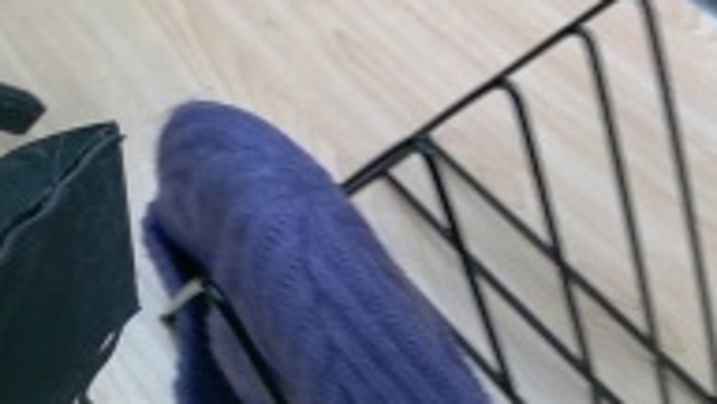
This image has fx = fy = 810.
How far apart, point to point, are the hat seen at column 349, row 338 and pixel column 349, row 129?
Options: 0.05 meters | 0.12 meters | 0.26 meters | 0.02 meters
0.26 meters
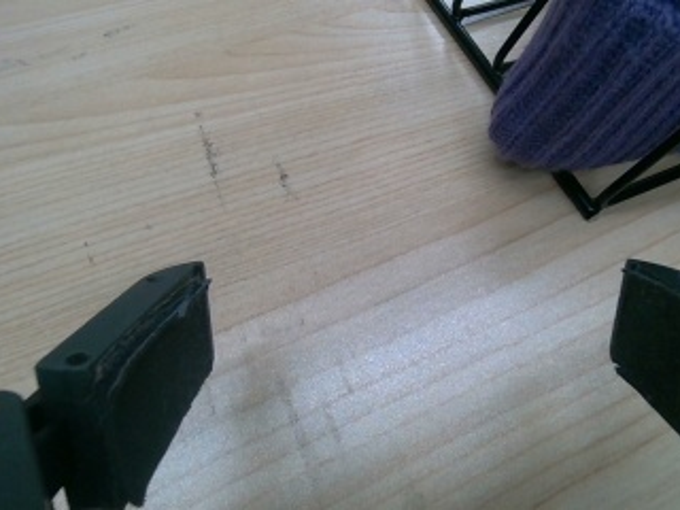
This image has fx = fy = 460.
How far apart, point to point, are the rack seen at column 591, row 192 and the hat seen at column 644, row 73?
Options: 0.05 meters | 0.10 meters
0.05 meters
